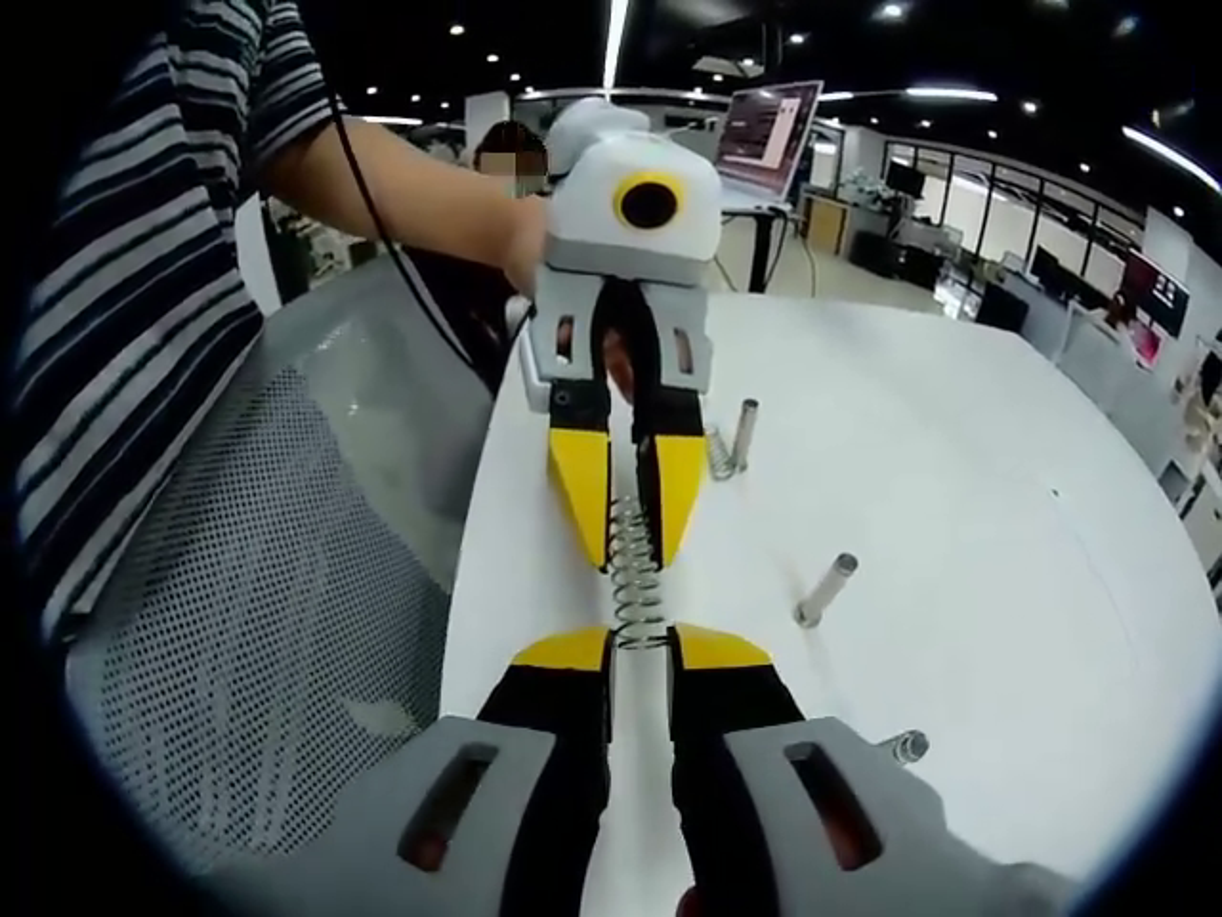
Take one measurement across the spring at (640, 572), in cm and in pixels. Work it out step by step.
Physical size ≈ 1.6 cm
Edges: (612, 575), (658, 571)
Size in pixels = sqrt((658 - 612)^2 + (575 - 571)^2) = 46 px
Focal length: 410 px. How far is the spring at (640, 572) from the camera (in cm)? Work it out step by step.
Distance from the camera = focal length * physical size / size in pixels = 410 * 1.6 / 46 = 14.3 cm
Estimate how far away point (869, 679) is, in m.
0.168
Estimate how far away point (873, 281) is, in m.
3.679
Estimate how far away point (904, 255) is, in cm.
364.7
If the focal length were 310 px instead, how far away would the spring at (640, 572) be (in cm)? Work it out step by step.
Distance from the camera = focal length * physical size / size in pixels = 310 * 1.6 / 46 = 10.8 cm
